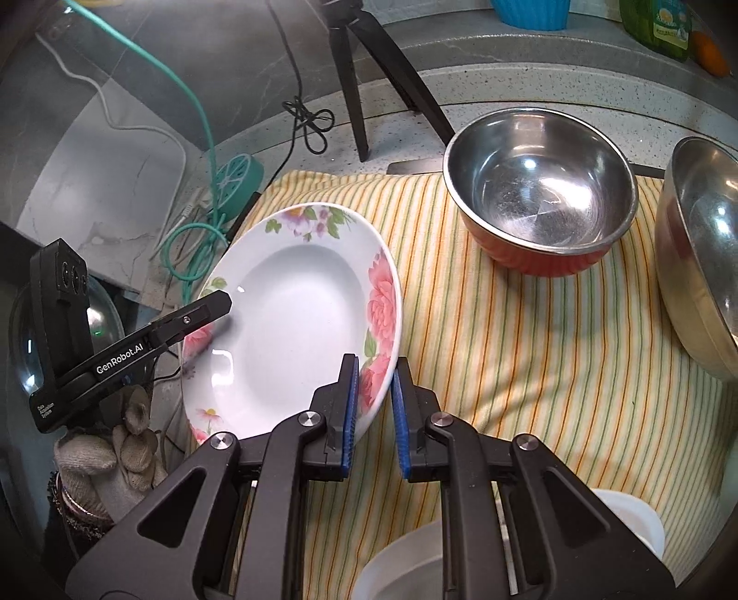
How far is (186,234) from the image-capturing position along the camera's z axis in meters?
0.427

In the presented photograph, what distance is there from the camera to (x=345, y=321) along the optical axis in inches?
6.24

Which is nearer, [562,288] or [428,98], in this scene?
[562,288]

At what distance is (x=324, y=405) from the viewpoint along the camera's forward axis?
0.292 feet

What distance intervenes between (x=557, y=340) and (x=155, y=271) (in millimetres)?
538

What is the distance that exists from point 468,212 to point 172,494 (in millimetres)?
149

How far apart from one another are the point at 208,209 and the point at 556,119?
0.417m

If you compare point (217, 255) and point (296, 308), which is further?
point (217, 255)

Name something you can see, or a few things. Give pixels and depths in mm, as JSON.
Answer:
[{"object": "striped cloth", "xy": [530, 360], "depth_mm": 137}]

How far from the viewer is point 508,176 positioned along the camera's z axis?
0.507 feet

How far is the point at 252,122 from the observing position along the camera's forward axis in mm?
366

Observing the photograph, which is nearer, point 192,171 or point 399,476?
point 399,476

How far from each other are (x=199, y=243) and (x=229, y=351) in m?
0.275

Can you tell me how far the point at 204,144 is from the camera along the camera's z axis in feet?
1.379

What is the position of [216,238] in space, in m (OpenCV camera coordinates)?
(-0.218, -0.077, 0.356)

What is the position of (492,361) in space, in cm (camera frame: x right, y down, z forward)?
(6.8, 3.8, 14.6)

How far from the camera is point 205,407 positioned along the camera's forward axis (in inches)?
6.33

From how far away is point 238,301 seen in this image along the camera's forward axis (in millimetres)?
199
